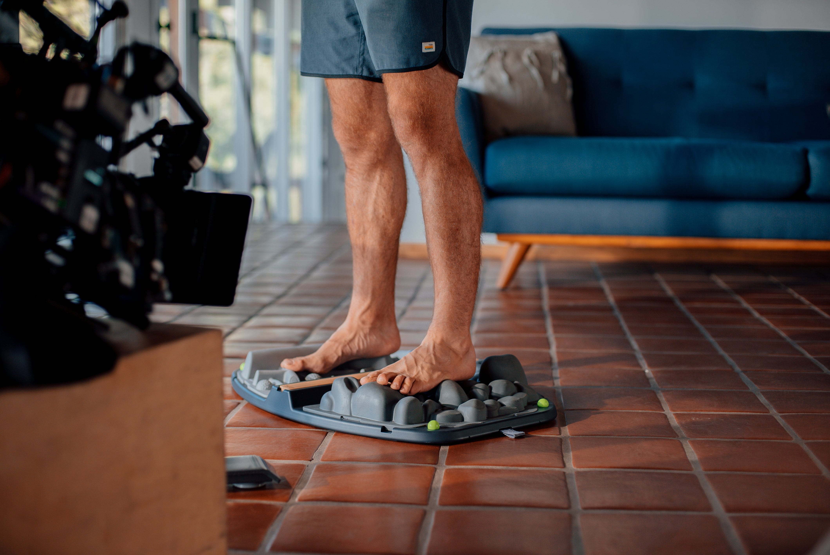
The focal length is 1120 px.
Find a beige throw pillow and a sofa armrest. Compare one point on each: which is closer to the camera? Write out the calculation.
Beige throw pillow: pixel (521, 85), depth ≈ 342.8 cm
Sofa armrest: pixel (471, 129), depth ≈ 309.8 cm
Depths: 309.8 < 342.8
Answer: sofa armrest
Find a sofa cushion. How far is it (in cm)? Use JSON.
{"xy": [646, 169], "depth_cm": 308.7}
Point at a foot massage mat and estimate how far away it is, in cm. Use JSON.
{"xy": [388, 404], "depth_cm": 200.7}
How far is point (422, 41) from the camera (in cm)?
202.7
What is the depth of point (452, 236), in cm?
209.9
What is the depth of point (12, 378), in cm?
143.9
